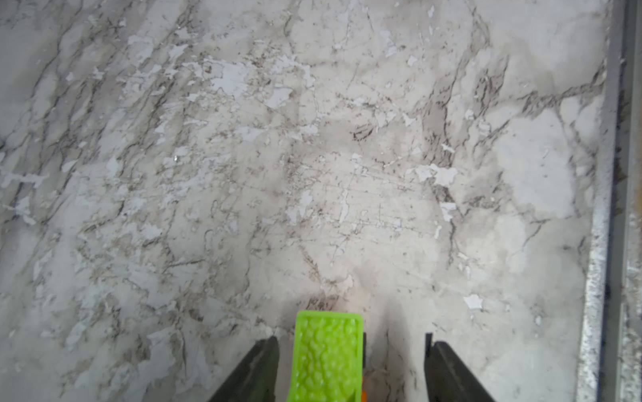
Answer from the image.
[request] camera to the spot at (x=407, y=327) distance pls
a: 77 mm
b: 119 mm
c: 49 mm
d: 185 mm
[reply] b: 119 mm
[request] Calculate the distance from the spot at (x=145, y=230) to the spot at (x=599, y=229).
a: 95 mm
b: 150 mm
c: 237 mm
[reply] c: 237 mm
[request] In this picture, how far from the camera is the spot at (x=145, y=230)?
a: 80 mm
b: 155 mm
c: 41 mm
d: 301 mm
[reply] b: 155 mm
